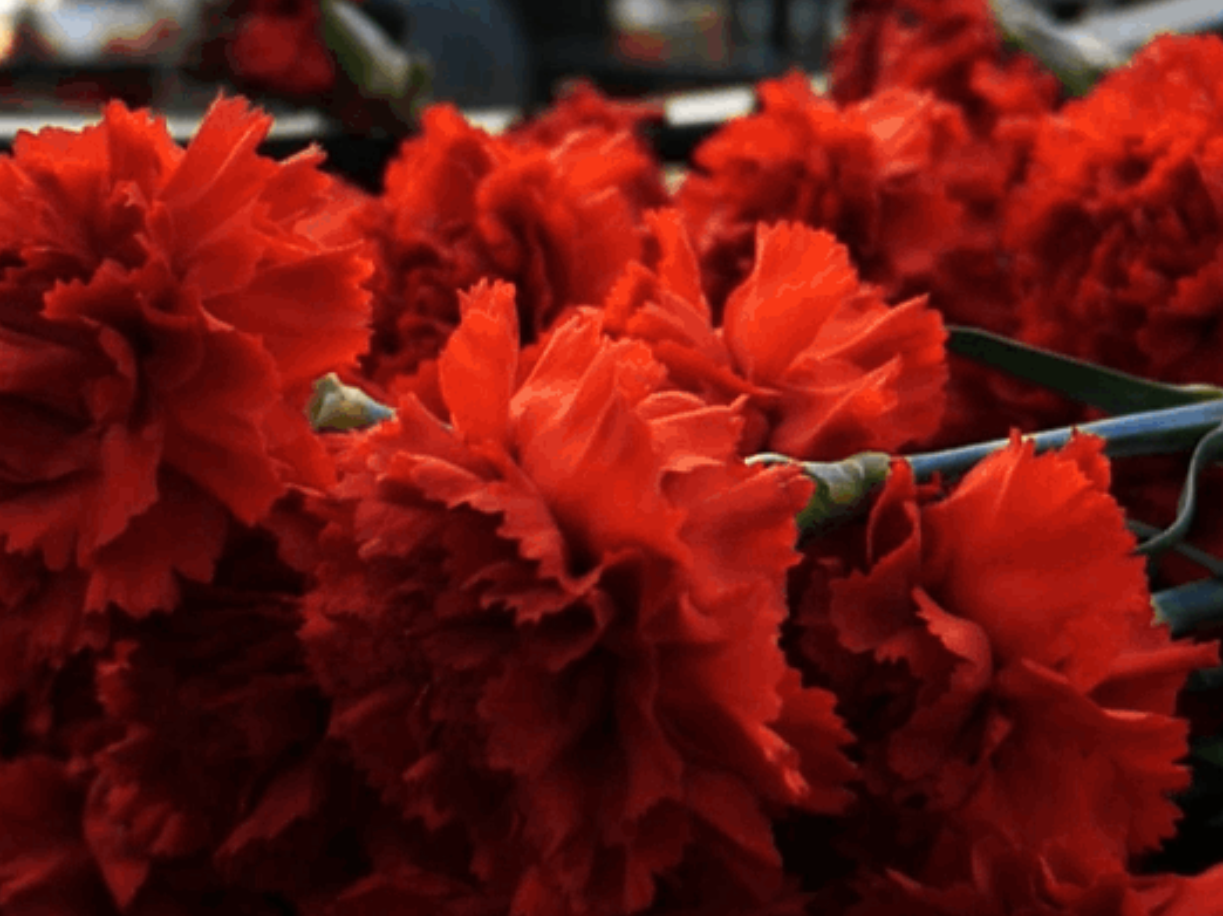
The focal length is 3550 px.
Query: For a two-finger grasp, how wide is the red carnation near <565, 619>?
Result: 7.1 centimetres
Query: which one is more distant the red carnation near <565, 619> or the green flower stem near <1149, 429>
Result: the green flower stem
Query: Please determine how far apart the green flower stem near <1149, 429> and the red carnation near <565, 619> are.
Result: 11.6 centimetres
